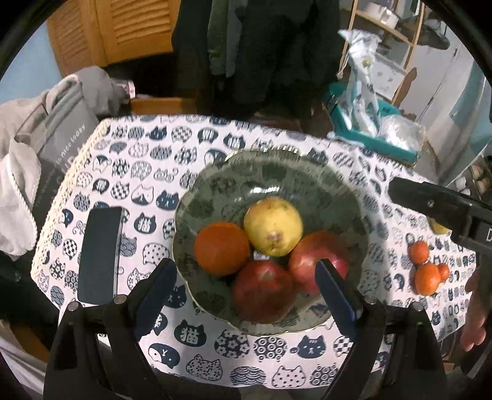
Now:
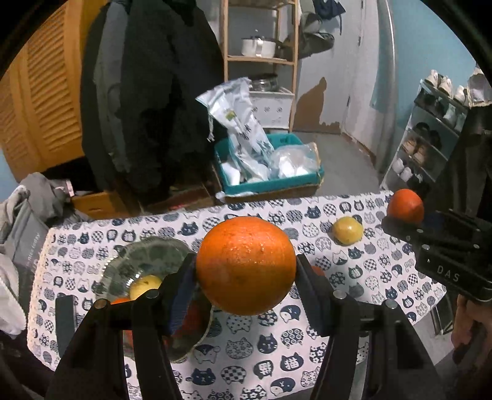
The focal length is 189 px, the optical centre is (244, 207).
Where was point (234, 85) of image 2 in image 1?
[369, 37]
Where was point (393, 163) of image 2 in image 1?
[457, 178]
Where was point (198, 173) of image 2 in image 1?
[286, 107]
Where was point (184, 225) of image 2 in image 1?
[312, 150]
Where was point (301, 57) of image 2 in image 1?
[418, 43]
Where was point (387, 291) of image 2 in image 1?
[449, 291]
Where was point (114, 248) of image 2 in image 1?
[209, 152]
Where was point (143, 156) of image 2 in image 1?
[258, 63]
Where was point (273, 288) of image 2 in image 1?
moved
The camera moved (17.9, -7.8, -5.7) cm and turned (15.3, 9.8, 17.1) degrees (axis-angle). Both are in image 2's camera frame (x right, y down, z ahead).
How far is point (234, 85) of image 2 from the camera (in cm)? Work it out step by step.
Match in image 1: (369, 37)
Lens distortion: too large to triangulate
Estimated depth ≈ 50.3 cm
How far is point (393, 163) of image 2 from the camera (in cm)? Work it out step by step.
Match in image 1: (457, 178)
Lens distortion: too large to triangulate
Estimated depth ≈ 96.4 cm
